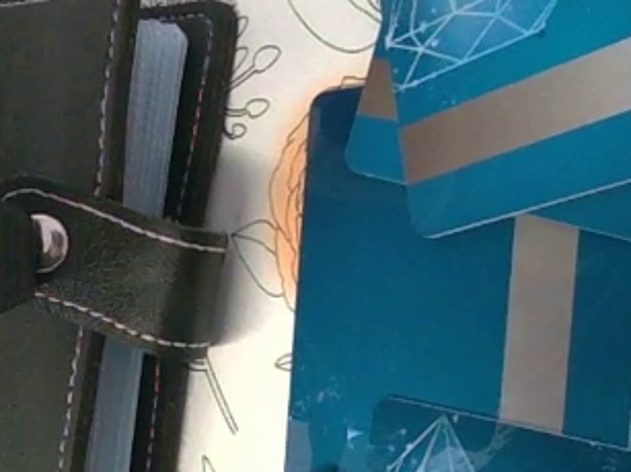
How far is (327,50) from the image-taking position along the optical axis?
0.485 feet

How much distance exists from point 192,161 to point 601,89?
71mm

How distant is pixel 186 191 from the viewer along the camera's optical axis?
15.9 centimetres

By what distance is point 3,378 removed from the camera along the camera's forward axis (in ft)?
0.530

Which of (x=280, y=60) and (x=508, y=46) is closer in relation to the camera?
(x=508, y=46)

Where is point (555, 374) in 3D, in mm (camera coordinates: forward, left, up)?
(117, -30, -18)

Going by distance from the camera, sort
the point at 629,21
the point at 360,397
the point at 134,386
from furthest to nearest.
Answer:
the point at 134,386 > the point at 360,397 > the point at 629,21

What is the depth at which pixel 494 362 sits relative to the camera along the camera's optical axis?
12.3cm

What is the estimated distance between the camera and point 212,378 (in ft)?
0.517

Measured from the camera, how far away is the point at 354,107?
0.141 m

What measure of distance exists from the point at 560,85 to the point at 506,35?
1.1 cm

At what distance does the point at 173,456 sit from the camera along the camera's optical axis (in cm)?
16.1

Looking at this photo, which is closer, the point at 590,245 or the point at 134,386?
the point at 590,245

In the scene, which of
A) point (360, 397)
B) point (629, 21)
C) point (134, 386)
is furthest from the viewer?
point (134, 386)

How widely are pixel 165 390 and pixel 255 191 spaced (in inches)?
1.59

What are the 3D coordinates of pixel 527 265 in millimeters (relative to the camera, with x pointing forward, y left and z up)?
(121, -27, -4)

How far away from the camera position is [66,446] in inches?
5.82

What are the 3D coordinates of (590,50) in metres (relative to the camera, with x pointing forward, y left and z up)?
(0.117, -0.033, 0.023)

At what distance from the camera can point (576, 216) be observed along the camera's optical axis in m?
0.116

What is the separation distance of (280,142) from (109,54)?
0.105 ft

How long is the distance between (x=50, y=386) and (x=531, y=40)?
0.096m
